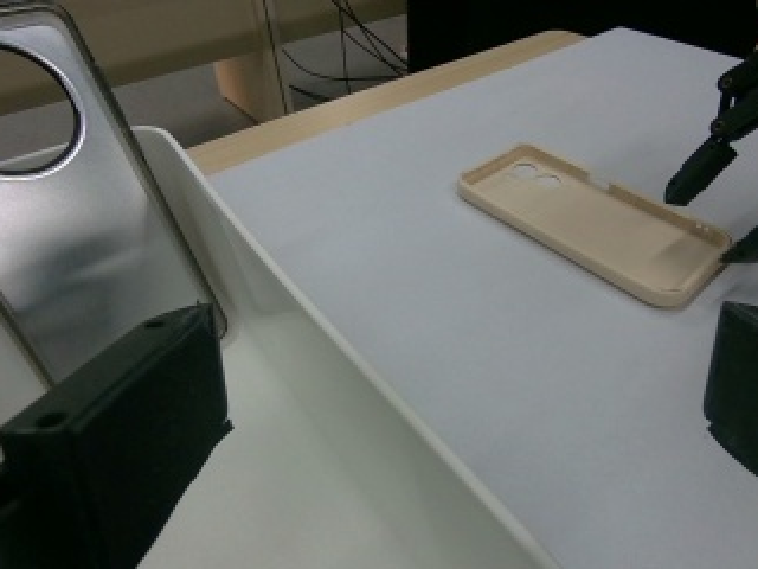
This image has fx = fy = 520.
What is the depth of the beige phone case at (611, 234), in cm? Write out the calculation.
Actual span ≈ 17.3 cm
Opposite edges: (470, 171), (710, 278)
Apparent span = √((710 - 470)² + (278 - 171)²) = 263 px
Depth = focal length × actual span / apparent span = 520 × 17.3 / 263 = 34.2 cm
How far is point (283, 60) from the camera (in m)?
1.651
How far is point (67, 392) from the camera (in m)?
0.065
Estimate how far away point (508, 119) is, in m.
0.452
